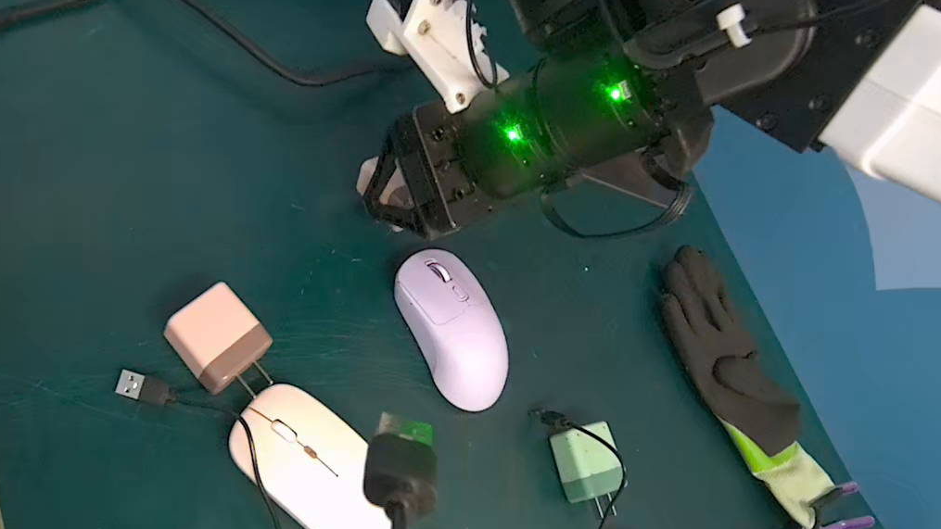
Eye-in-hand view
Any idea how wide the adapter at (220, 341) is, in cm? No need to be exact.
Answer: The adapter at (220, 341) has a width of 4 cm.
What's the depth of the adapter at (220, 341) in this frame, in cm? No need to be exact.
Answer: The distance between the lens and the adapter at (220, 341) is 34 cm.
